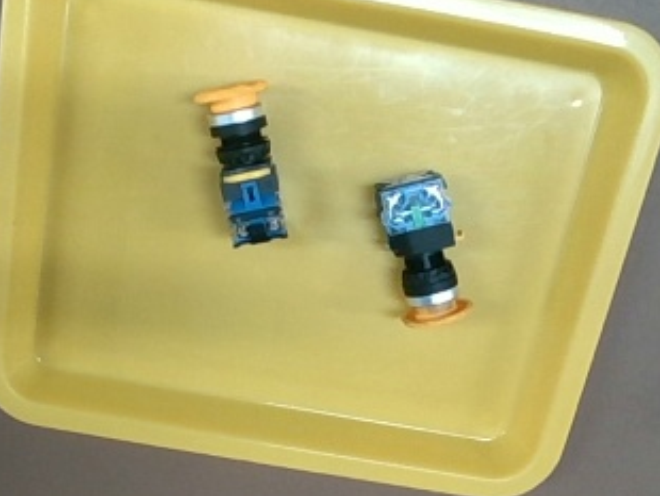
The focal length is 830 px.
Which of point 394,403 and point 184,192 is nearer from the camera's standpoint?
point 184,192

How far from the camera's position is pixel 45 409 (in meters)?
0.45

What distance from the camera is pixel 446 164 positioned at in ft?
1.50

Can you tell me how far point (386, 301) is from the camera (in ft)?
1.55

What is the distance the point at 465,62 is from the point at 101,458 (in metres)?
0.31

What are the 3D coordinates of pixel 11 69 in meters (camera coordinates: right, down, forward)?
(-0.158, -0.088, 0.404)

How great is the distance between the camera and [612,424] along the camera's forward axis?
49.5 centimetres

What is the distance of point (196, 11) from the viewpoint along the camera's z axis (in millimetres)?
431

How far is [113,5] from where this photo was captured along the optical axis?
1.402 feet

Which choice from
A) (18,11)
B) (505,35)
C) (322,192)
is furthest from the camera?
(322,192)

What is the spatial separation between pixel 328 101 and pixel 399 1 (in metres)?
0.06

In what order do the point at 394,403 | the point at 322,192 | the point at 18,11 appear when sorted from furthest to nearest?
the point at 394,403
the point at 322,192
the point at 18,11

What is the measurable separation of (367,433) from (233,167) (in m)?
0.18

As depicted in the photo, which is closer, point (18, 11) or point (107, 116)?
point (18, 11)

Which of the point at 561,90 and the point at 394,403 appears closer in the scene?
the point at 561,90

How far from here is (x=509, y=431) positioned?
491mm

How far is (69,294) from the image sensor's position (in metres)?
0.46

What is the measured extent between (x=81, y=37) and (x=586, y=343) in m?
0.31

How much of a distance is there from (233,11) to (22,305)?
195 millimetres

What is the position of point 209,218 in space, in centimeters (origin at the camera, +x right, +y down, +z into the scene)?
(-6.7, -1.6, 45.5)

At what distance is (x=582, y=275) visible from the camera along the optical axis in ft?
1.49

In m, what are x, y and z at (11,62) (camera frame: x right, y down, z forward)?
(-0.157, -0.091, 0.403)
